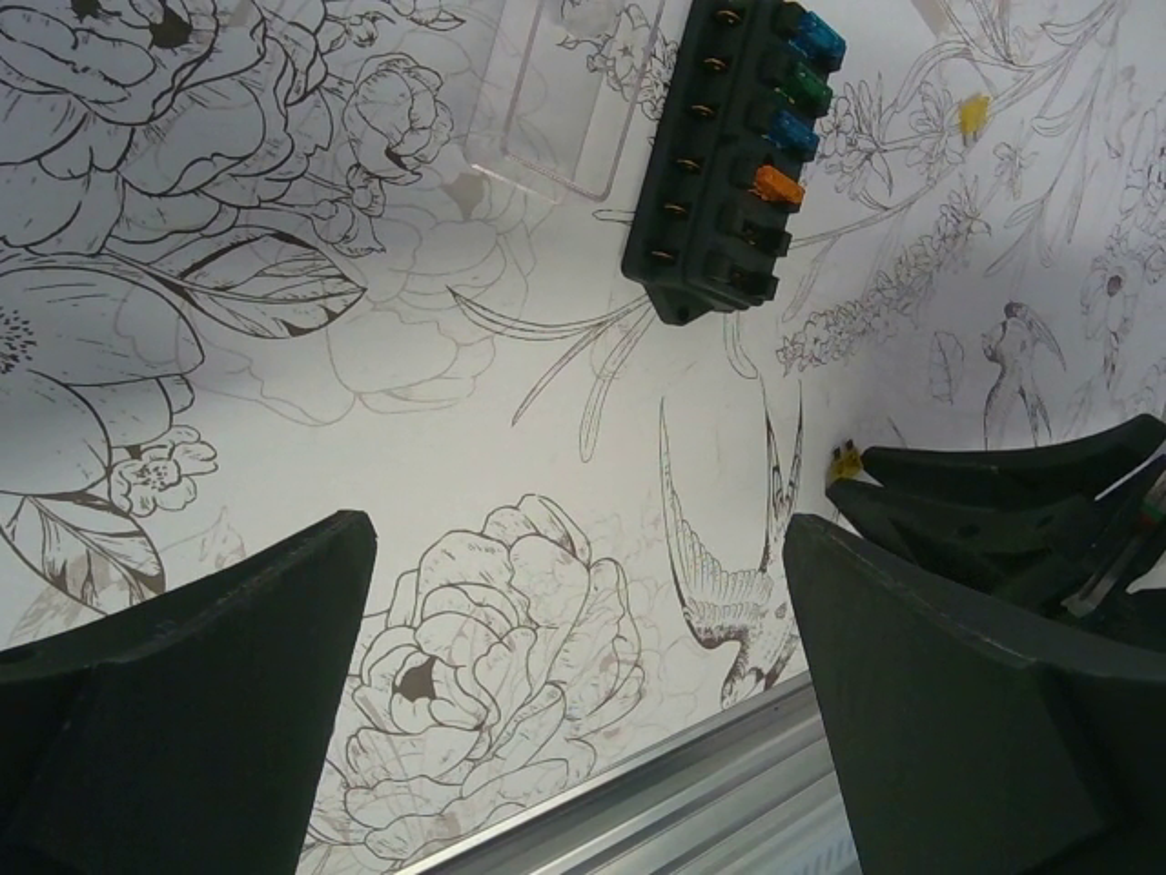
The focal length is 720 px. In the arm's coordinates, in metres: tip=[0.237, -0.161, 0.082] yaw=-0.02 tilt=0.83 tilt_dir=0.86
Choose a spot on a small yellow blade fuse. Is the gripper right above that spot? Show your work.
Small yellow blade fuse: at (973, 110)
Spot straight below the gripper: (409, 442)
Offset right in the picture ≈ 0.290 m
Offset up in the picture ≈ 0.119 m
Picture right, in the arm's axes = (cos(yaw), sin(yaw)) = (cos(-0.02), sin(-0.02)) = (1.000, -0.020)
Picture up, in the arm's axes = (-sin(yaw), cos(yaw)) = (0.020, 1.000)
Move = offset right × picture right + offset up × picture up = 0.290 × (1.000, -0.020) + 0.119 × (0.020, 1.000) = (0.292, 0.113) m
New position = tip + move = (0.237, -0.161) + (0.292, 0.113) = (0.529, -0.048) m
Length of the move = √(0.292² + 0.113²) = 0.313 m
Lined up (within 0.02 m)? 0.313 ≥ 0.02, so no
